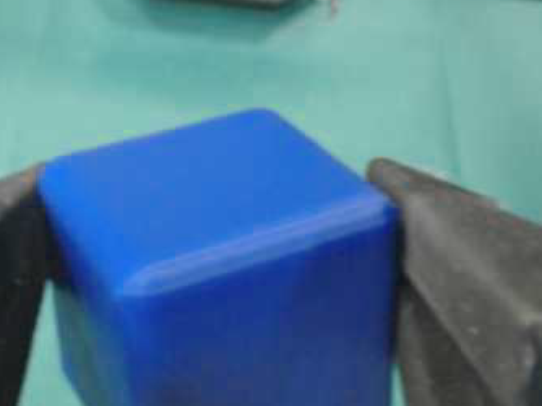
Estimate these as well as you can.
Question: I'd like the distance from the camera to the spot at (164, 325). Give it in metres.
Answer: It's 0.127 metres away.

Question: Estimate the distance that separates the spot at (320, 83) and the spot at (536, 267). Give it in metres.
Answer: roughly 0.481 metres

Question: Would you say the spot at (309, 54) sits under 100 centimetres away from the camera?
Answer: yes

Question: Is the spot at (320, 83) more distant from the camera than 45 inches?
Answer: no

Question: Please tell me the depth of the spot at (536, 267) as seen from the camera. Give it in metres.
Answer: I'd estimate 0.107 metres.

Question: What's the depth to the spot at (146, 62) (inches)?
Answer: About 22.4 inches from the camera.

